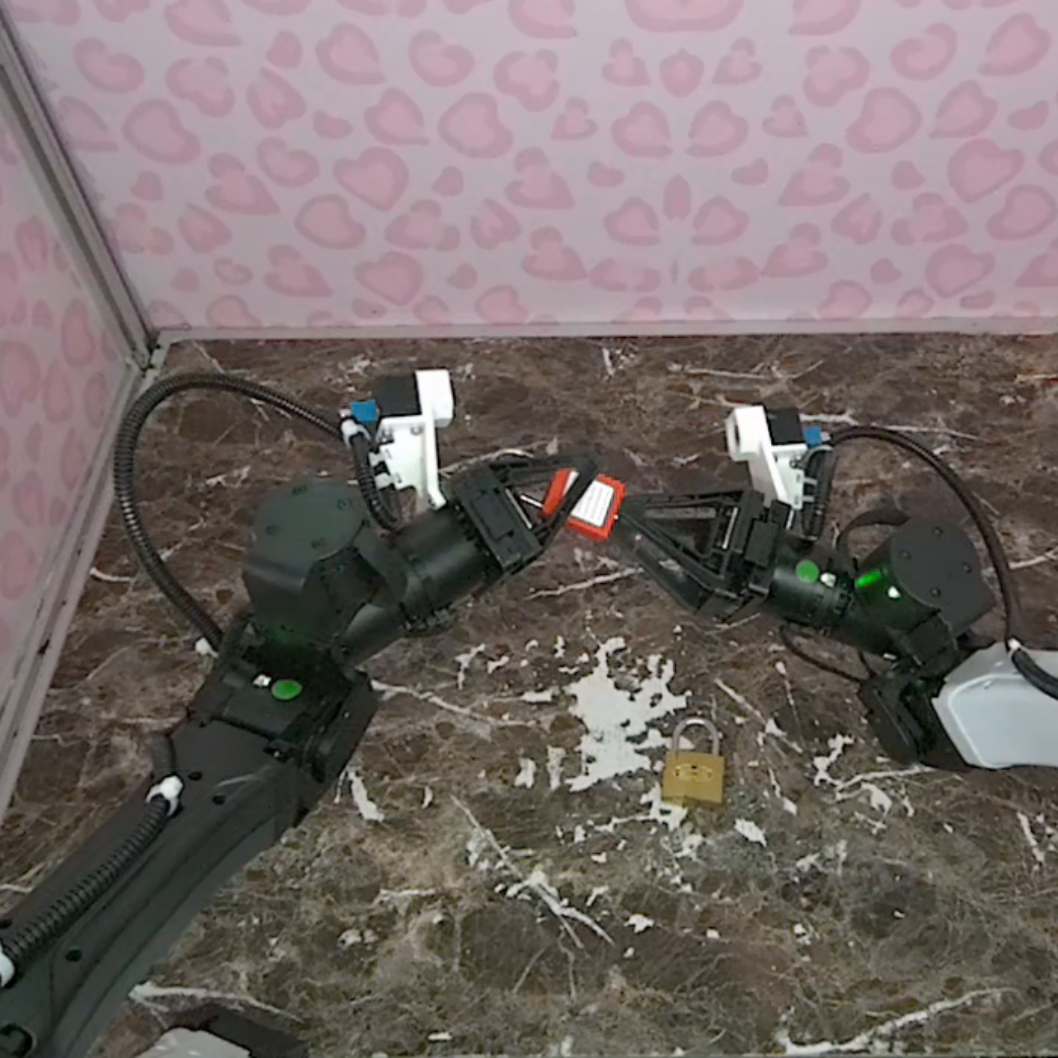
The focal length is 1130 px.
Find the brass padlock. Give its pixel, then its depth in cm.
(702, 779), 89.6 cm
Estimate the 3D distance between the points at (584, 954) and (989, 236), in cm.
80.0
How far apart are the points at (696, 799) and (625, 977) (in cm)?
14.0
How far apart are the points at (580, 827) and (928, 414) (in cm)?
55.0
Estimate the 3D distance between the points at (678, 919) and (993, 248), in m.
0.74
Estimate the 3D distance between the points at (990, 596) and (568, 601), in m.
0.45
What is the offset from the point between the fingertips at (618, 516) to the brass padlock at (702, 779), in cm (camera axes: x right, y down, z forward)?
6.7, 22.0, 14.9
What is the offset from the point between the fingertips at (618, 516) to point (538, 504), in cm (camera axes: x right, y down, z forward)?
-5.0, -1.0, -3.5
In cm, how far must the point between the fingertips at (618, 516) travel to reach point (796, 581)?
12.3
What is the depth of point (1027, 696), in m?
0.62
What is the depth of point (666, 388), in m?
1.18
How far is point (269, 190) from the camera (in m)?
1.13
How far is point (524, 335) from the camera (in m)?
1.24
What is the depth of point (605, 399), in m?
1.17
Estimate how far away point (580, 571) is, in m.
1.04
